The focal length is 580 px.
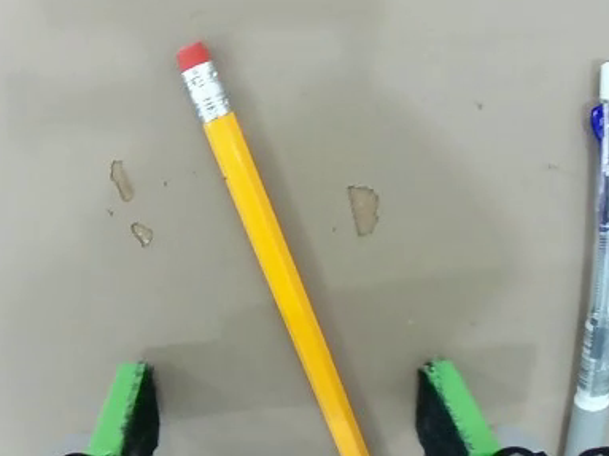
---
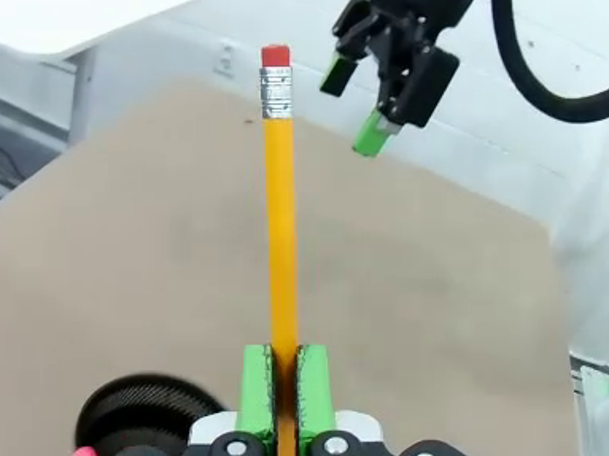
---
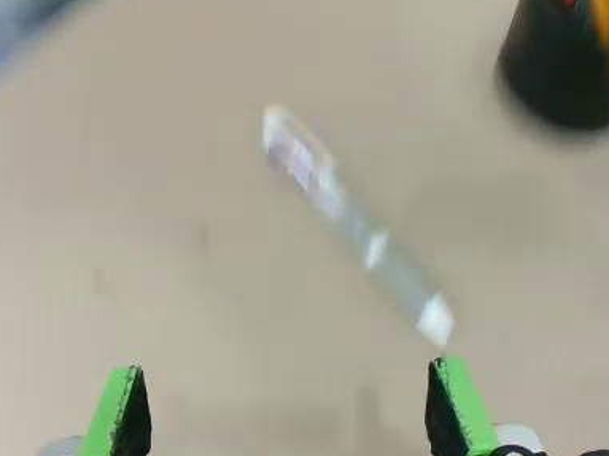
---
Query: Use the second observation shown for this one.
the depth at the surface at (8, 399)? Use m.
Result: about 0.348 m
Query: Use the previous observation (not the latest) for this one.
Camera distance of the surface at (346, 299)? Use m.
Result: about 0.540 m
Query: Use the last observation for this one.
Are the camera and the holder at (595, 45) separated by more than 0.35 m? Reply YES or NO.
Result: NO
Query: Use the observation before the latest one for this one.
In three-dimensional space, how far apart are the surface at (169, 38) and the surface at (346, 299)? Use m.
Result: about 1.550 m
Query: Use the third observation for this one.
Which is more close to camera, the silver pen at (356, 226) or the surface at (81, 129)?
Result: the silver pen at (356, 226)
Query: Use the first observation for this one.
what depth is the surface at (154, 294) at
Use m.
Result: about 0.144 m
